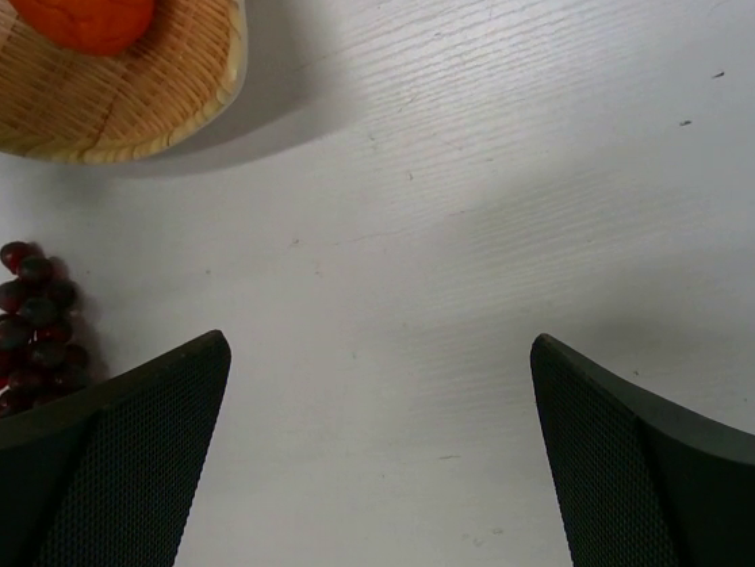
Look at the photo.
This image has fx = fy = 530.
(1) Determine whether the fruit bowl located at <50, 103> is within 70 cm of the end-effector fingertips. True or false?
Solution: true
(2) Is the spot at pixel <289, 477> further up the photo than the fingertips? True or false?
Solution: false
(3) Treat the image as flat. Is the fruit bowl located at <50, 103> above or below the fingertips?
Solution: above
